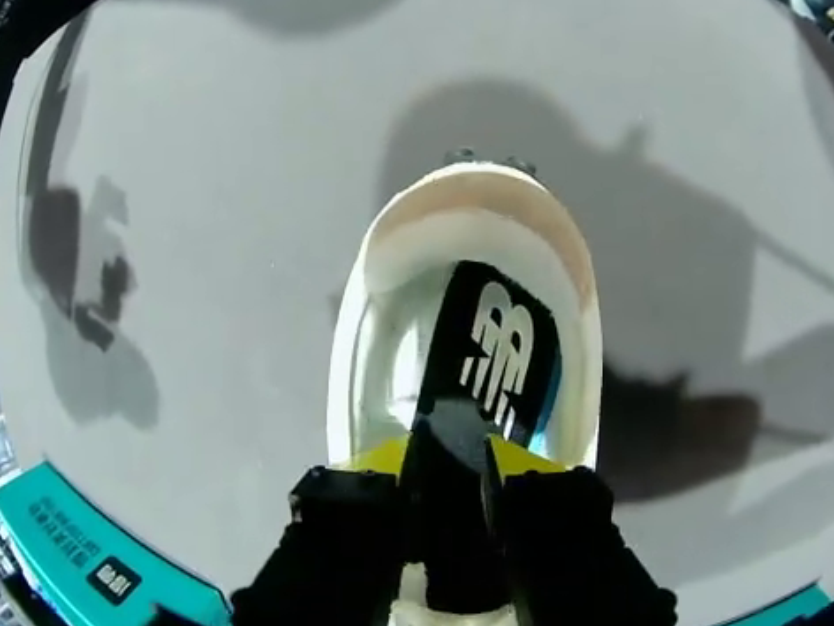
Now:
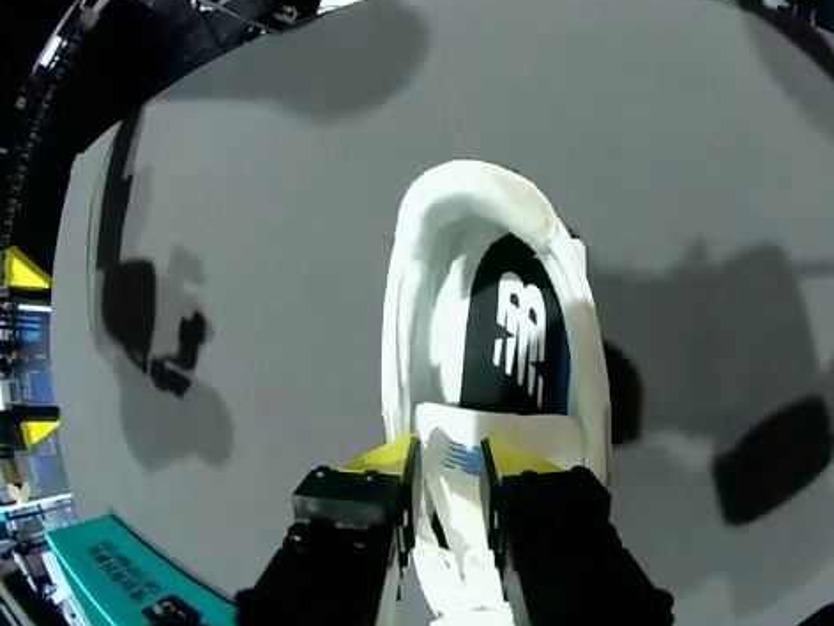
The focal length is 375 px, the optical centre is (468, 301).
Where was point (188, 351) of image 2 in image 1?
[111, 299]
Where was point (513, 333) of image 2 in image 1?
[488, 353]
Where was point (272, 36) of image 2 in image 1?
out of view
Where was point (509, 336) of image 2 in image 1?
[483, 356]
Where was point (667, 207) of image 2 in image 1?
[671, 215]
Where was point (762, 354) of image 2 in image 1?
[728, 383]
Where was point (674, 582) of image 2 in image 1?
hidden
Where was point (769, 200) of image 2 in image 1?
[771, 230]
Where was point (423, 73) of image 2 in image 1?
out of view
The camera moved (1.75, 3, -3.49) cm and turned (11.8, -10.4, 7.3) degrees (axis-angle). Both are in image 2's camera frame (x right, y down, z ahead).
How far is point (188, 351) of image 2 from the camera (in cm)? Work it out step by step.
Match in image 1: (111, 299)
Lens distortion: too large to triangulate
Depth by eye ≈ 26.2 cm
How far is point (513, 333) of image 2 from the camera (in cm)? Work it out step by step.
Match in image 1: (488, 353)
Lens distortion: small
With the camera's turn undone = (488, 353) rotated by (-11.8, 10.4, -7.3) degrees = (573, 430)
Parallax in y = 430 - 333 = 97 px
Pixels from centre = 430 - 301 = 129 px
Depth = (focal length * move down - pixels from centre * move ahead) / parallax = (375 * 3 - 129 * (-3.49)) / 97 = (1125 - (-450.21)) / 97 = 1575.21 / 97 = 16.2 cm
